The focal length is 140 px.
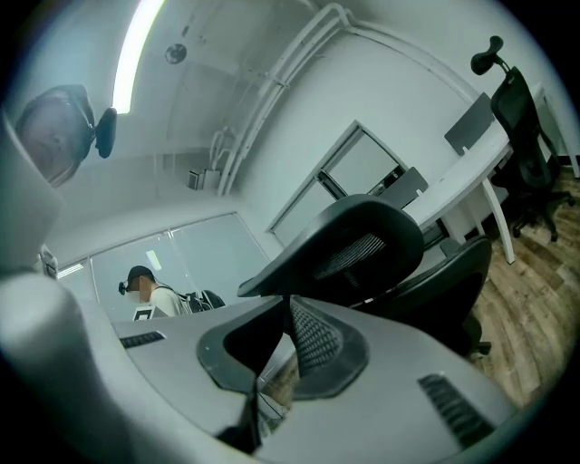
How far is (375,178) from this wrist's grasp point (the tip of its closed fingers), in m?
1.71

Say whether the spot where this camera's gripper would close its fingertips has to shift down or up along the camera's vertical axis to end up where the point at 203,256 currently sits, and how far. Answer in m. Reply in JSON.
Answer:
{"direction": "down", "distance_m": 0.308}

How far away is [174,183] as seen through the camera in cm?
193.9

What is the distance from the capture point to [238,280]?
69.84 inches

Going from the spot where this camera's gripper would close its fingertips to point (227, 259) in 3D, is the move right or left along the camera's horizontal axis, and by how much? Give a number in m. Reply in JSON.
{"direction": "left", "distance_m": 0.877}

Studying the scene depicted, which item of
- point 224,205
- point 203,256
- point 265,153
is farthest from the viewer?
point 224,205

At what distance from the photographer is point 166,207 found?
1678mm

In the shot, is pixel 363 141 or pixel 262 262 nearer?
pixel 363 141

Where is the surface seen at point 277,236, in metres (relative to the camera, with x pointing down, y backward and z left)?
(0.103, -2.492, 0.216)

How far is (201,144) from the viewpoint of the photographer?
6.507 feet

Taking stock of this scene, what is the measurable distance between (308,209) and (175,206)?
208.3 cm

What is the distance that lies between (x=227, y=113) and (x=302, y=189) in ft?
5.86

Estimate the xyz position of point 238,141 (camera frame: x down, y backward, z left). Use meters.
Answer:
(-1.241, -1.665, 0.710)

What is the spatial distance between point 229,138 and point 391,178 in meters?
2.23

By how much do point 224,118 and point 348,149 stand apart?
2.03 metres

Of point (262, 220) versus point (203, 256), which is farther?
point (262, 220)

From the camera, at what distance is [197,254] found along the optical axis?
5.393ft

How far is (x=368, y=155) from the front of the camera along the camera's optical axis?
131.9cm

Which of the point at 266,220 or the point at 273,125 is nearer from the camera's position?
the point at 273,125

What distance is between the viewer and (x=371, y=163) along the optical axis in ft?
4.36

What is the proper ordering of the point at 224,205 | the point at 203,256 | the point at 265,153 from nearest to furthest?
1. the point at 203,256
2. the point at 265,153
3. the point at 224,205

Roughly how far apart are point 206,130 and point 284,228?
86.50 inches

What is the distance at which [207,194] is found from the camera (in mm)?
2225

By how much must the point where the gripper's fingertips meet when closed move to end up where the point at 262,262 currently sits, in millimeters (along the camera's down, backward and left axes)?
(454, -2019, 425)

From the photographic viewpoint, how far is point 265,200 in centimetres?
224.1

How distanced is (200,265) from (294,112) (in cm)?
236.4

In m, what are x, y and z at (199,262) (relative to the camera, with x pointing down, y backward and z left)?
(0.424, -1.611, 1.190)
